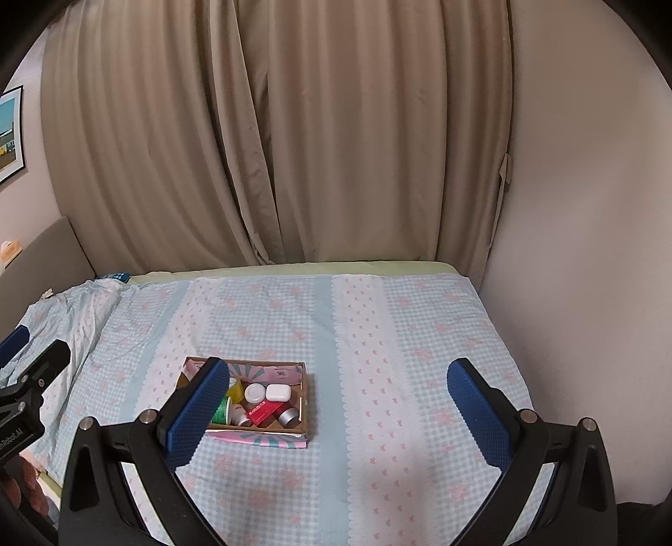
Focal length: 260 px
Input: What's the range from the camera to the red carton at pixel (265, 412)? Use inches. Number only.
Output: 20.3
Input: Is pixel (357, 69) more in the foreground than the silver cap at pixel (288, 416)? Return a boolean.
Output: False
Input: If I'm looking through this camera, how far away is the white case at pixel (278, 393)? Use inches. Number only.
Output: 21.1
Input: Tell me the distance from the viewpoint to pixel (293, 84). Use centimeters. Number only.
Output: 64.3
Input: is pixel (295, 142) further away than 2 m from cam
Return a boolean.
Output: False
